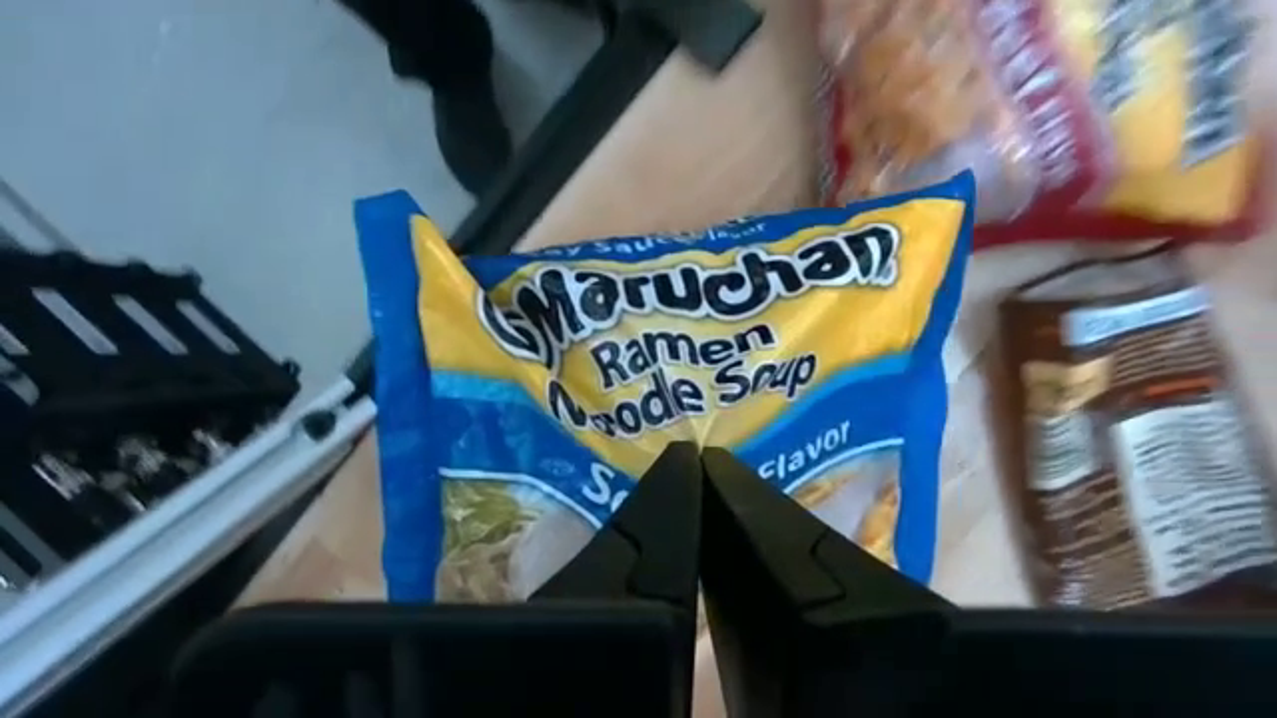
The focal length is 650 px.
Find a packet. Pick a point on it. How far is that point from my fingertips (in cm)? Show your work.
Where the fingertips would meet: pixel (702, 472), depth: about 10.9 cm
Packet: pixel (743, 336), depth: about 12.4 cm
Forward = object depth - fingertip depth = 12.4 - 10.9 = 1.5 cm
Right of the fingertips: about 0.9 cm
Down from the fingertips: about -2.3 cm
Total distance = sqrt(forward^2 + right^2 + down^2) = sqrt(1.5^2 + 0.9^2 + (-2.3)^2) = 2.9 cm
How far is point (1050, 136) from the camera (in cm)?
16.4
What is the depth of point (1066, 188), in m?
0.171
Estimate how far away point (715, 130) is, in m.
0.219
